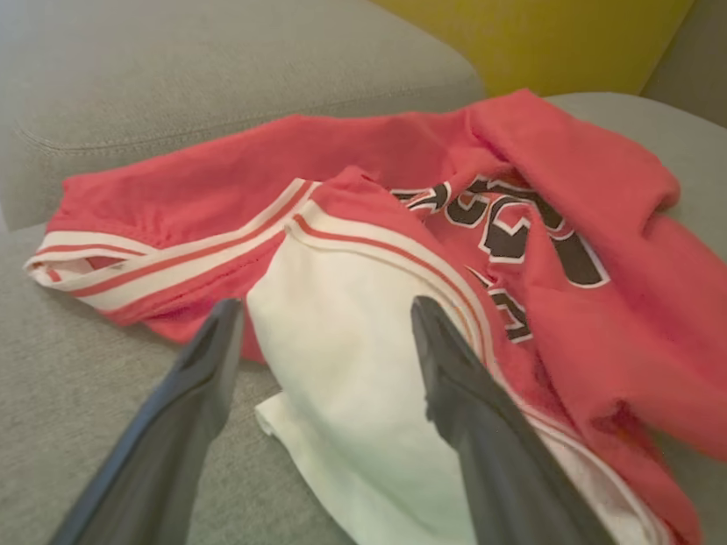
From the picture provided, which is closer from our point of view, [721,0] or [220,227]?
[220,227]

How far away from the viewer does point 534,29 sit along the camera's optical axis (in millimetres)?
556

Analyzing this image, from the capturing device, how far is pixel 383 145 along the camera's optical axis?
223 millimetres

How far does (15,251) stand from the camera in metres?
0.193

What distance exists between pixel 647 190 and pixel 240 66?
365 millimetres

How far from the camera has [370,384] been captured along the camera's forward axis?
11.6 cm

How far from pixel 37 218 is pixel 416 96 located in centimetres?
40.6

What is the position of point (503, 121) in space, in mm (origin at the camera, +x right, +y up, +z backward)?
(93, 101, -294)

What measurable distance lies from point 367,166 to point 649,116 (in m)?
0.382

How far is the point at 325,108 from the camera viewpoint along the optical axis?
17.20 inches

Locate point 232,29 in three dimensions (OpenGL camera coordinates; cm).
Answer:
(-14.5, 27.1, -46.3)

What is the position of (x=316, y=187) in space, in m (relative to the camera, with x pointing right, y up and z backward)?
(-0.021, 0.038, -0.189)

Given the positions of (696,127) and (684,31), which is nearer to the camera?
(696,127)

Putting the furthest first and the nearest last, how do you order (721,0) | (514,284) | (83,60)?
(721,0) → (83,60) → (514,284)

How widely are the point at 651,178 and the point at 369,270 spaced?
0.697ft

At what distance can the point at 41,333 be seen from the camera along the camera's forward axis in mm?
155

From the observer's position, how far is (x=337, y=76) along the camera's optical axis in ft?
1.491

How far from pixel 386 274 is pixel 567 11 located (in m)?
0.556

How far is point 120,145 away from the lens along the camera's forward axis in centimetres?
33.8

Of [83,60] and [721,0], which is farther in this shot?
[721,0]

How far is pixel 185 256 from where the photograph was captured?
0.543ft

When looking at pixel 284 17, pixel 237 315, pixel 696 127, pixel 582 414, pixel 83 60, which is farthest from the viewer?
pixel 284 17

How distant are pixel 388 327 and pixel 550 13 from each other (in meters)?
0.576
